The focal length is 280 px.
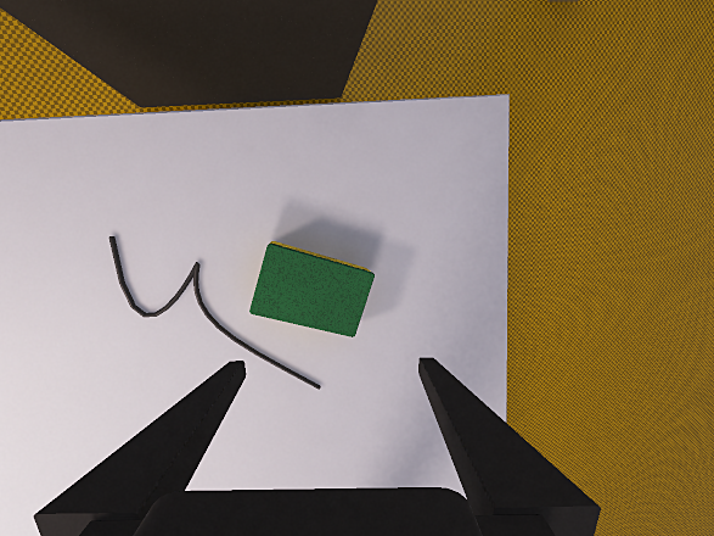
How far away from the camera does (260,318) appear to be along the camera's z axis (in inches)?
11.03

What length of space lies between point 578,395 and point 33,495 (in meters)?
2.180

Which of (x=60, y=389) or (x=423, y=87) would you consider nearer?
(x=60, y=389)

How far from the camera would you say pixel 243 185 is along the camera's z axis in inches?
10.10

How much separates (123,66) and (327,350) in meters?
0.963

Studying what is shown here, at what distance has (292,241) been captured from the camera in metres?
0.274

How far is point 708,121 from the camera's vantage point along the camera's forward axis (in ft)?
5.004

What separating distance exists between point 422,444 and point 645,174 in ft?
6.294

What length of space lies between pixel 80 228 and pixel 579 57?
1862mm

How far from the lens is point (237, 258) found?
0.872 ft

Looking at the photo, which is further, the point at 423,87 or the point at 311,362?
the point at 423,87

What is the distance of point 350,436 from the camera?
32.6 cm

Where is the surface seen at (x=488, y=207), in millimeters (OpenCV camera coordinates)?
(141, -65, 313)

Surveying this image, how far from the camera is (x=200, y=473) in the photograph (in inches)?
11.57

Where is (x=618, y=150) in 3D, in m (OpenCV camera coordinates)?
(1.268, -0.570, 1.441)

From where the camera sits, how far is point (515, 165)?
1336 millimetres
